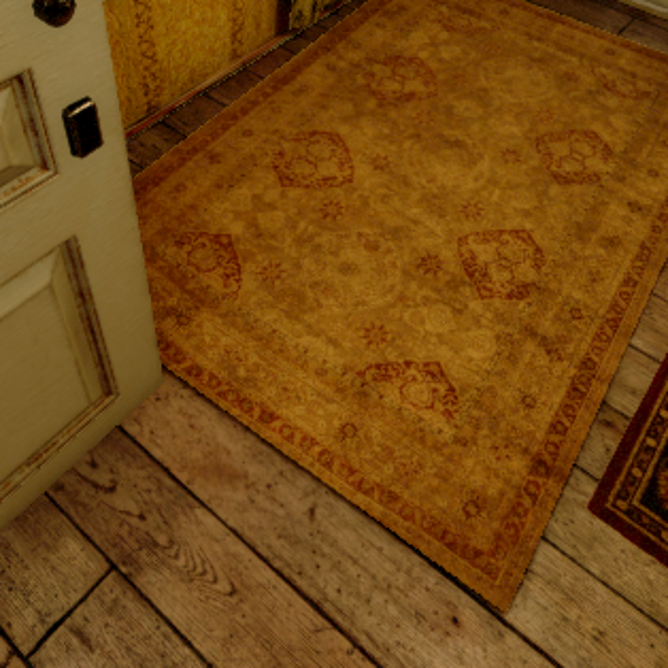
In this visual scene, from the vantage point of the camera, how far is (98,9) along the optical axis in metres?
0.94

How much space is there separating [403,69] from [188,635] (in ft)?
7.47

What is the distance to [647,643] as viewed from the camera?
1729mm

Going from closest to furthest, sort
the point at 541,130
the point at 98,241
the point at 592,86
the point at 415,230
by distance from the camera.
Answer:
the point at 98,241 < the point at 415,230 < the point at 541,130 < the point at 592,86

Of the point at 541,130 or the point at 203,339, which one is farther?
the point at 541,130

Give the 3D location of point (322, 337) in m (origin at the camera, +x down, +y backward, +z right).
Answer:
(0.00, -2.05, -0.04)

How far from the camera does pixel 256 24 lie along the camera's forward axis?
8.72ft

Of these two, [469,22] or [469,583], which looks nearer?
[469,583]

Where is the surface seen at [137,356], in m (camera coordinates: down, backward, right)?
(0.05, -1.68, -0.49)

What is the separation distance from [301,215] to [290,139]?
0.40 meters

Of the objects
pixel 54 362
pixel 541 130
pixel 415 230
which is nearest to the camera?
pixel 54 362

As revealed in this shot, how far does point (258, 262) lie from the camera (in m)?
2.18

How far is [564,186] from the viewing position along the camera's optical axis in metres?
2.53

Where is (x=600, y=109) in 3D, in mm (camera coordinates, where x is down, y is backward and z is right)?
(-950, -2815, 1112)

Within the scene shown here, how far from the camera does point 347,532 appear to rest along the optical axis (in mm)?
1776

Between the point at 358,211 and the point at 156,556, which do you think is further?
the point at 358,211

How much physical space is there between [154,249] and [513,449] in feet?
4.03

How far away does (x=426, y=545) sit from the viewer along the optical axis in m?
1.77

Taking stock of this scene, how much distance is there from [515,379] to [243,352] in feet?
2.59

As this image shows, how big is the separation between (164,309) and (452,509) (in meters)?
0.97

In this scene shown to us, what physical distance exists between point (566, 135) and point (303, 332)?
1.45 meters

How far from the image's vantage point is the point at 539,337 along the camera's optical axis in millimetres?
2142

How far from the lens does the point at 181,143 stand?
2.45 metres
